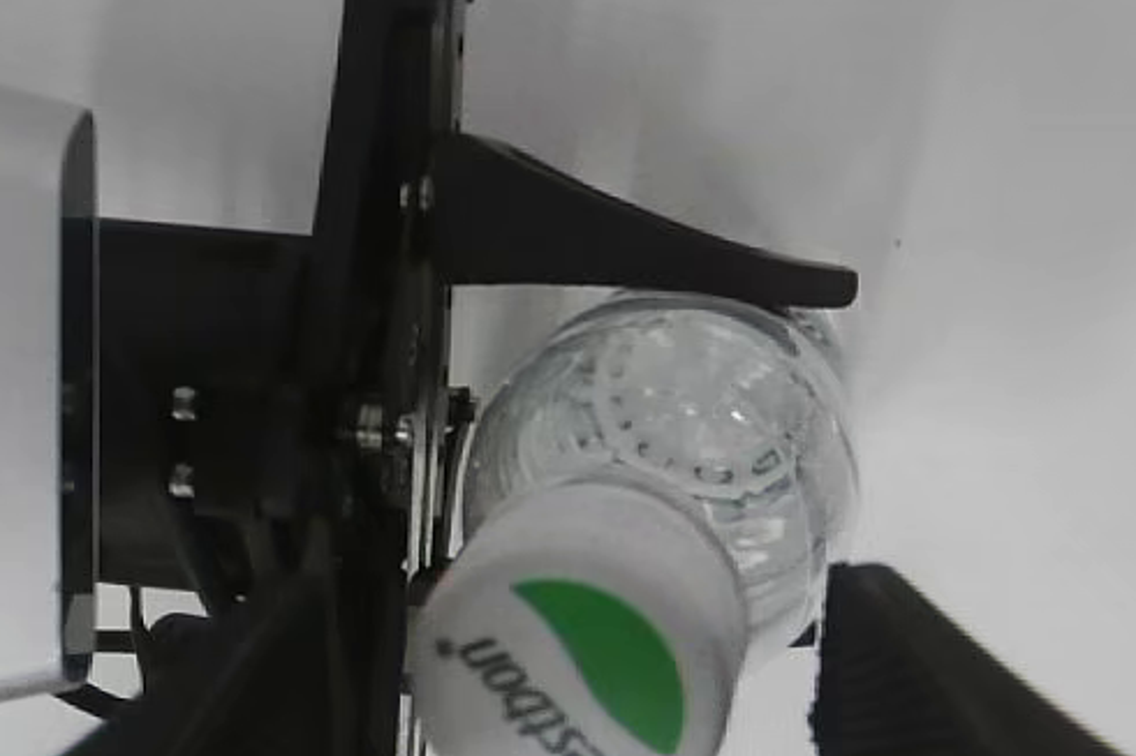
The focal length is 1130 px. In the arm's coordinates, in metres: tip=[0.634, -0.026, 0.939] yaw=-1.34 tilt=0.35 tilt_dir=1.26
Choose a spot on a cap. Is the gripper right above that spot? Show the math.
Cap: pixel (579, 687)
Spot straight below the gripper: (578, 653)
Offset right in the picture ≈ 0.004 m
Offset up in the picture ≈ 0.005 m (measured parallel to the ground, though from here the point appears below the landing spot)
Picture right, in the arm's axes = (cos(yaw), sin(yaw)) = (cos(-1.34), sin(-1.34)) = (0.229, -0.973)
Picture up, in the arm's axes = (-sin(yaw), cos(yaw)) = (0.973, 0.229)
Move = offset right × picture right + offset up × picture up = 0.004 × (0.229, -0.973) + 0.005 × (0.973, 0.229) = (0.006, -0.003) m
Target = tip + move = (0.634, -0.026) + (0.006, -0.003) = (0.640, -0.029) m
Distance to move = √(0.006² + (-0.003)²) = 0.007 m
Lined up (within 0.02 m)? 0.007 < 0.02, so yes
